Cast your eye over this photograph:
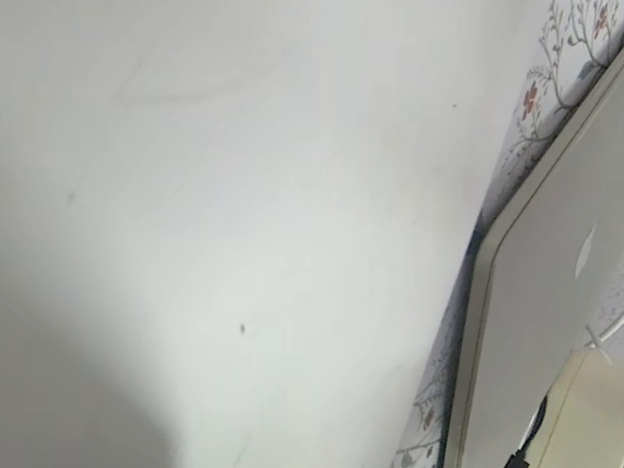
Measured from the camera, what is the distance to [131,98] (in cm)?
6.6

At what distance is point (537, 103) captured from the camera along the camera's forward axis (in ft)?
0.819

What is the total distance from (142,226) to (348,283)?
66 mm

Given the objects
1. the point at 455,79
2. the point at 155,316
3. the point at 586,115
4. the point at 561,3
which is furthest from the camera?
the point at 586,115

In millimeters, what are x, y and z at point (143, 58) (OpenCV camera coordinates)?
(-20, -19, 66)

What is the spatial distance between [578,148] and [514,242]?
7.4 centimetres

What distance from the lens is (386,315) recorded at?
161mm

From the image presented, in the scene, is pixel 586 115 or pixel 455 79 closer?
pixel 455 79

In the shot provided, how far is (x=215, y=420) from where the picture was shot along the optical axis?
0.105 m

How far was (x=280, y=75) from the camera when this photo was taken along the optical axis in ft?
0.292

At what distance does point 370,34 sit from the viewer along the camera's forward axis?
107 millimetres

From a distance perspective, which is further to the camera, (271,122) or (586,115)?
(586,115)

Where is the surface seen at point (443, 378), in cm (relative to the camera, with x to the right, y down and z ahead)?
(4.9, 5.4, 26.7)

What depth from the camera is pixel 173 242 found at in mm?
80

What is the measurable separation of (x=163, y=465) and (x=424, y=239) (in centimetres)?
9.6

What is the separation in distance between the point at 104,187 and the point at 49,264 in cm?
1.0

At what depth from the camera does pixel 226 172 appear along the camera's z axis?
8.5 cm

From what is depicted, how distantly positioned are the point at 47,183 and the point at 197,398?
49 mm

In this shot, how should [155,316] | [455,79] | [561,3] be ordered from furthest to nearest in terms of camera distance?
[561,3] → [455,79] → [155,316]

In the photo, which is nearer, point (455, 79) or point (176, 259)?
point (176, 259)

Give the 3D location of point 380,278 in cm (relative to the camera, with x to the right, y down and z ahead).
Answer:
(1.4, 0.9, 14.7)

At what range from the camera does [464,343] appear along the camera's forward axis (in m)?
0.261

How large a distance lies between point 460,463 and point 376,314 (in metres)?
0.168
